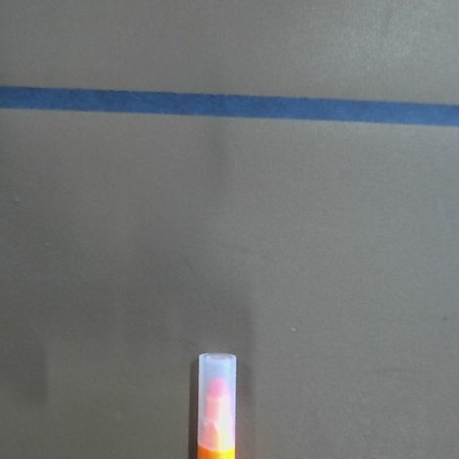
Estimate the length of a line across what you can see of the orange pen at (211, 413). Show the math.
Real span: about 1.5 cm
Endpoints: (199, 413), (234, 413)
Apparent span = 234 - 199 = 35 px
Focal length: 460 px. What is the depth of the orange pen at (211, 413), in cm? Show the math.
Depth = focal length * real span / apparent span = 460 * 1.5 / 35 = 19.7 cm
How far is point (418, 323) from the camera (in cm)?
20.3
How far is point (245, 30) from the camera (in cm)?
21.0
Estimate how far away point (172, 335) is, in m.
0.201
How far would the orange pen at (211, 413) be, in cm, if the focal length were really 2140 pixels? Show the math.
Depth = focal length * real span / apparent span = 2140 * 1.5 / 35 = 91.7 cm
